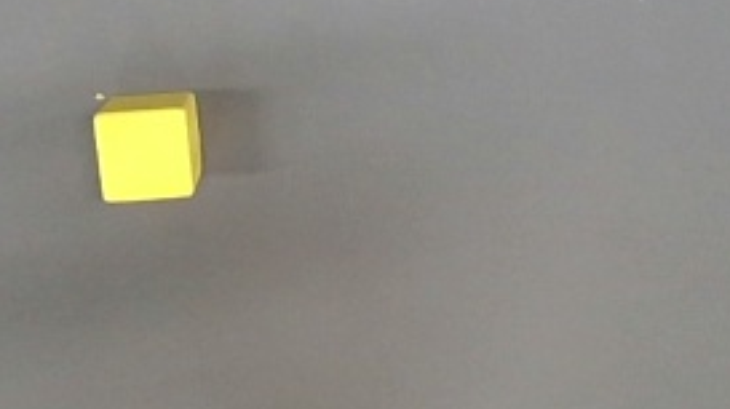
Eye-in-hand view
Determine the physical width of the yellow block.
My estimate is 5.4 centimeters.
